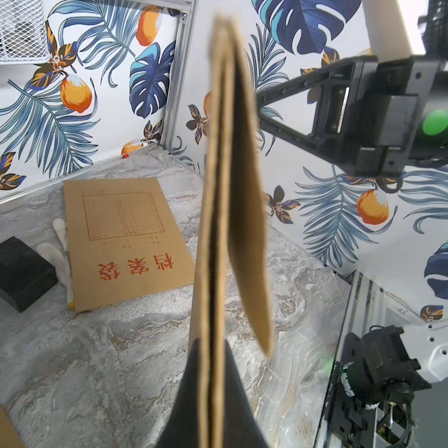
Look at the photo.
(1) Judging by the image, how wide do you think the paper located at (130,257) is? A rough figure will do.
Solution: About 233 millimeters
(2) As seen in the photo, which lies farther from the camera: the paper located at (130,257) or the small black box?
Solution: The paper
